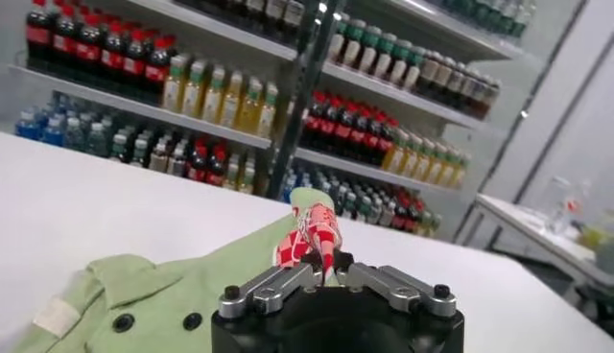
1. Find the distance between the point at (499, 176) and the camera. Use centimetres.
Somewhere near 234 cm.
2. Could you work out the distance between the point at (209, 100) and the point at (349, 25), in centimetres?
My estimate is 62 cm.
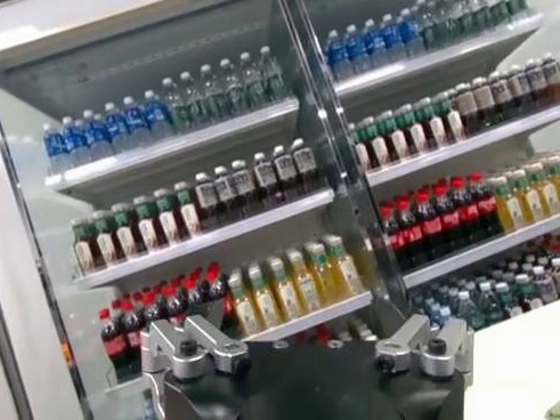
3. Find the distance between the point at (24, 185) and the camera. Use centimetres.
Somewhere near 118 cm.
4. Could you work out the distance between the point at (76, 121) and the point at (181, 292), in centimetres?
My estimate is 73 cm.
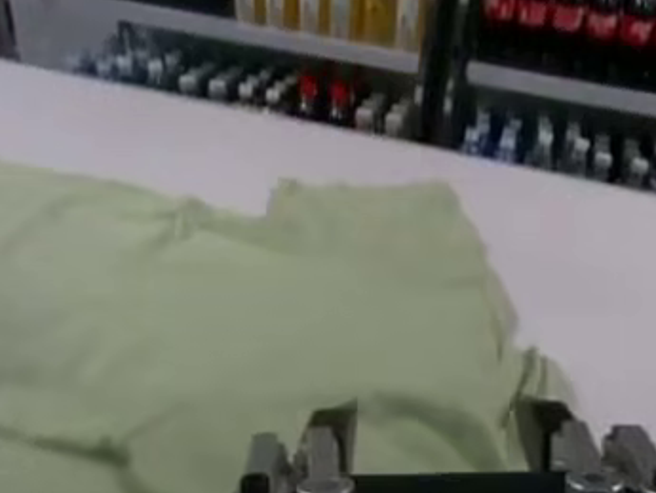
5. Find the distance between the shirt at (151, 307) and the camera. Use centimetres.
Somewhere near 45 cm.
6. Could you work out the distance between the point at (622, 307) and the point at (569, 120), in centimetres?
My estimate is 117 cm.
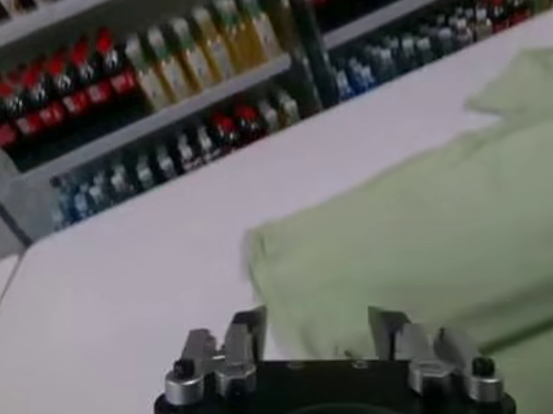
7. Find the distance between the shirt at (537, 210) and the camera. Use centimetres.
Somewhere near 40 cm.
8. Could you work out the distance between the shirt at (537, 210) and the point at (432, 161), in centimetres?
My estimate is 14 cm.
